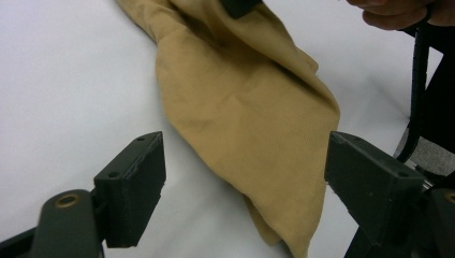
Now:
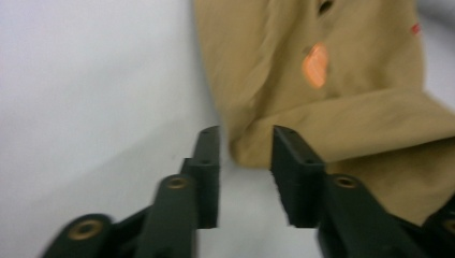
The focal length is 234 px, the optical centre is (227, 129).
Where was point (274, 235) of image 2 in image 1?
[220, 241]
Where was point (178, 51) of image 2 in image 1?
[140, 87]
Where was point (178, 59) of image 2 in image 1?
[139, 94]
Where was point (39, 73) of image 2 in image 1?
[16, 112]
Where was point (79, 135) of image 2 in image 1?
[46, 160]
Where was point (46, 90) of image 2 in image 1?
[21, 125]
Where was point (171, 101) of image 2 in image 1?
[130, 128]
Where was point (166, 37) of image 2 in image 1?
[130, 76]
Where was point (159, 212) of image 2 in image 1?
on the gripper
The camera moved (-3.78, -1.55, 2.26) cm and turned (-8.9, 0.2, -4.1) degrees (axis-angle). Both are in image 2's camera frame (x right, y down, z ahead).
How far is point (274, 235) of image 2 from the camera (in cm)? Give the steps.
In image 1: (220, 241)
Lens distortion: small
With the camera's turn undone = (220, 241) rotated by (8.9, -0.2, 4.1) degrees = (213, 198)
Parallax in x = 213 - 274 = -61 px
Pixels from centre = 213 - 227 = -14 px
Depth = (focal length * move right - pixels from centre * move ahead) / parallax = (234 * (-3.78) - (-14) * 2.26) / (-61) = (-884.52 - (-31.64)) / (-61) = -852.88 / (-61) = 14.0 cm
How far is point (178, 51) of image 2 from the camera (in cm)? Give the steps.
In image 1: (140, 87)
Lens distortion: small
With the camera's turn undone = (140, 87) rotated by (8.9, -0.2, 4.1) degrees = (140, 41)
Parallax in x = 140 - 178 = -38 px
Pixels from centre = 140 - 227 = -87 px
Depth = (focal length * move right - pixels from centre * move ahead) / parallax = (234 * (-3.78) - (-87) * 2.26) / (-38) = (-884.52 - (-196.62)) / (-38) = -687.9 / (-38) = 18.1 cm
